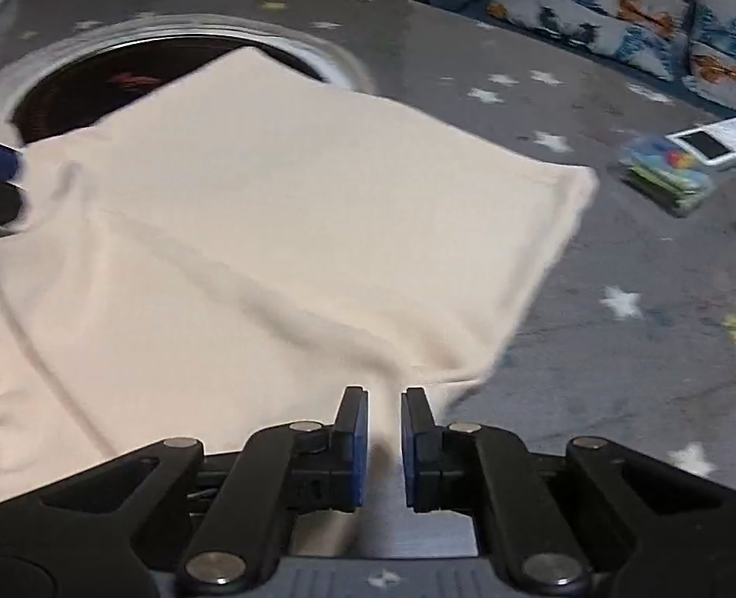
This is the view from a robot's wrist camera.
Which is the far one, point (x=58, y=544) or point (x=660, y=151)? Answer in a sentence. -> Looking at point (x=58, y=544) and point (x=660, y=151), the one further back is point (x=660, y=151).
Checking: how far is point (x=675, y=83) from my camera right now in inches? Answer in a sentence. -> In camera coordinates, point (x=675, y=83) has a depth of 57.8 inches.
depth check: point (x=526, y=55) beyond point (x=1, y=362)? Answer yes or no. -> yes
What's the camera depth reading for point (x=118, y=390) in inches? Answer in a sentence. -> The depth at point (x=118, y=390) is 7.9 inches.
What depth would a depth sensor at the camera report for point (x=619, y=198) in inches? Answer in a sentence. -> The distance from the camera to point (x=619, y=198) is 13.7 inches.
how far is it point (x=526, y=55) to point (x=58, y=544)
I need it in inches. Answer in a sentence. -> The distance of point (x=526, y=55) from point (x=58, y=544) is about 22.2 inches.
